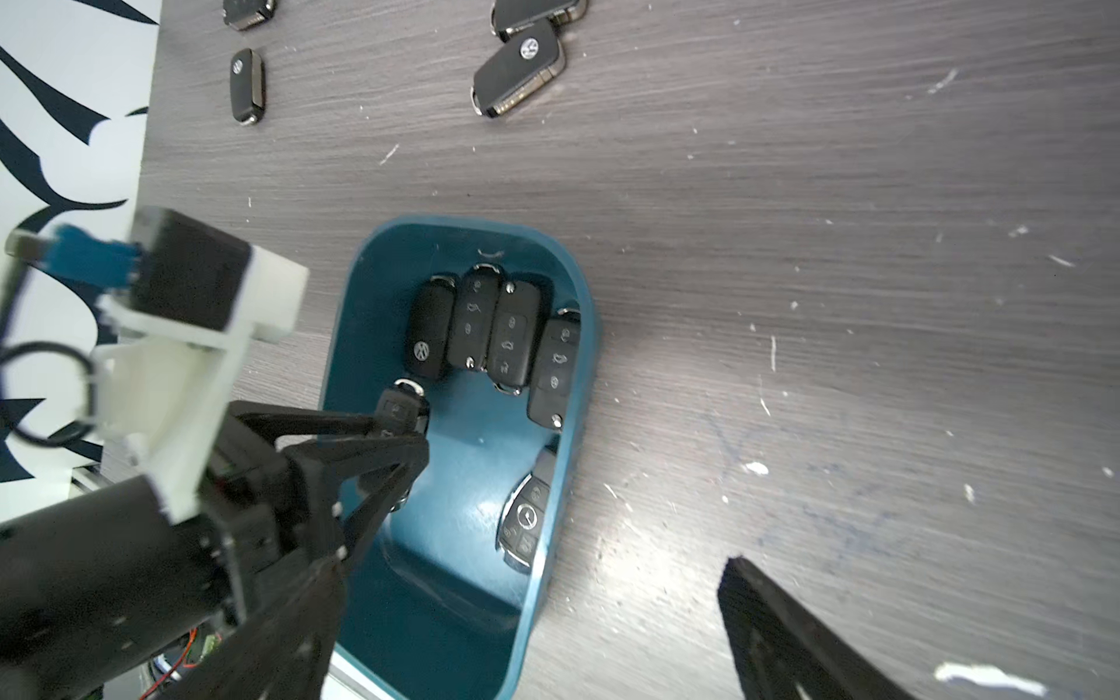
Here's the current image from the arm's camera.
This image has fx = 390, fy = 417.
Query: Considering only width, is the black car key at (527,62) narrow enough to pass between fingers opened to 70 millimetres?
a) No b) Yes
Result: b
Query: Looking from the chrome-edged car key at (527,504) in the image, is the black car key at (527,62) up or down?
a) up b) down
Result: a
